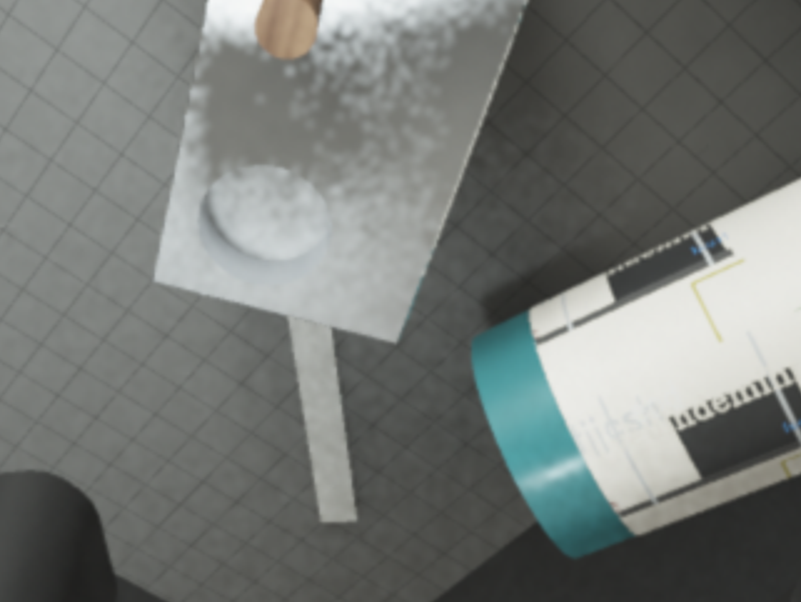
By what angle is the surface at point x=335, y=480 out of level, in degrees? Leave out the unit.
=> 1
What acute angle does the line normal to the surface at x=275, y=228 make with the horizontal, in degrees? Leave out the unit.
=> 90
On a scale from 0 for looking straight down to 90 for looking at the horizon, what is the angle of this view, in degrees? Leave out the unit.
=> 32
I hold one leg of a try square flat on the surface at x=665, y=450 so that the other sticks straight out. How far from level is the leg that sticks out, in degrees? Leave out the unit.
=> 76
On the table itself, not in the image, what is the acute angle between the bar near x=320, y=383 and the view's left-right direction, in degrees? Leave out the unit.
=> 86
